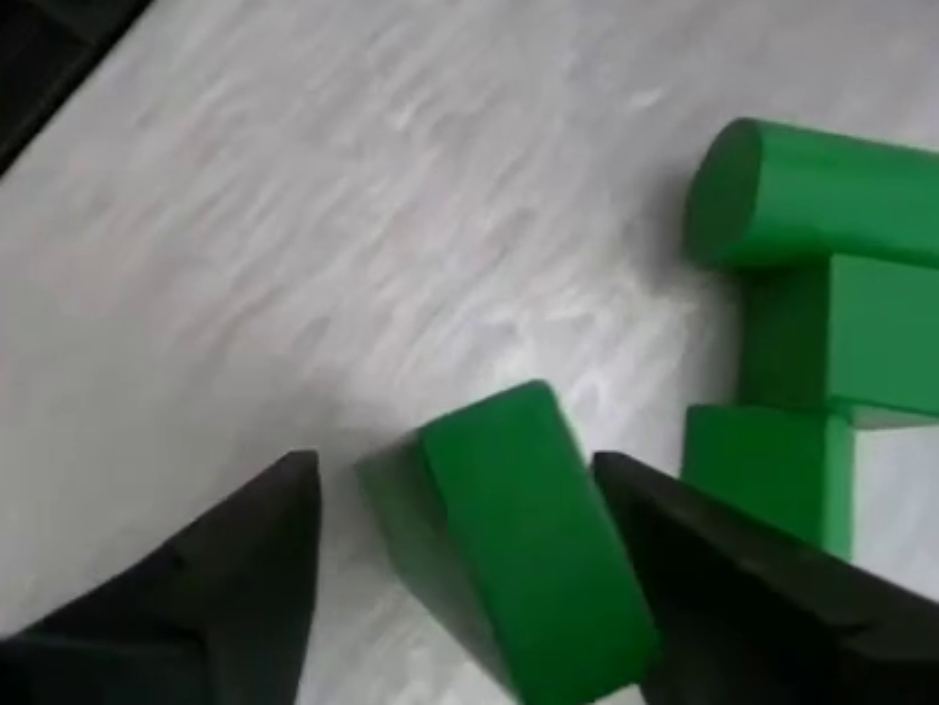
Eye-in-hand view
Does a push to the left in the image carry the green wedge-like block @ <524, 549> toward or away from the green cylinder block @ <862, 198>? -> away from
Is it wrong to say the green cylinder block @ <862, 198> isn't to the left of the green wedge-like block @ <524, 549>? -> no
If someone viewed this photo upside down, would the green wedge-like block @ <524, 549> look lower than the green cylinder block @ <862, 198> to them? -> no
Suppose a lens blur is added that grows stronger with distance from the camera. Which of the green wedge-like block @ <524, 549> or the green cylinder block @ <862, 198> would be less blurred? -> the green wedge-like block
